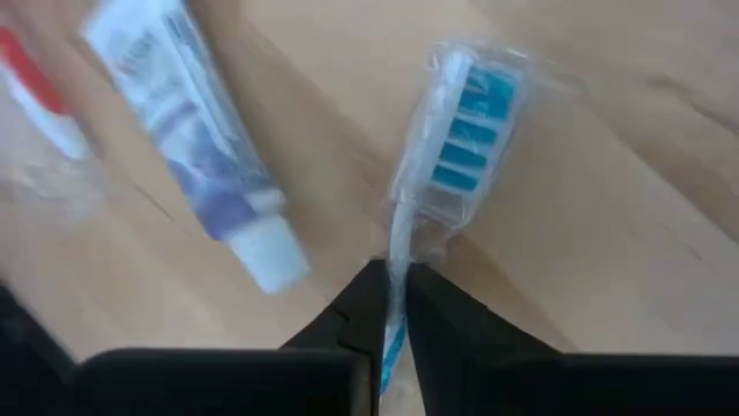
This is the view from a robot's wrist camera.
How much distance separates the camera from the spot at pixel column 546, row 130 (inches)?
3.4in
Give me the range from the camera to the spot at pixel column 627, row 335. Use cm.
9.4cm
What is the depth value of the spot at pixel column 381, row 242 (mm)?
111mm
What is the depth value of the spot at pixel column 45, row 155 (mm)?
155mm
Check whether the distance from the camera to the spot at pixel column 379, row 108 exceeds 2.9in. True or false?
true
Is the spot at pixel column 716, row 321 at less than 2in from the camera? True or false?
false
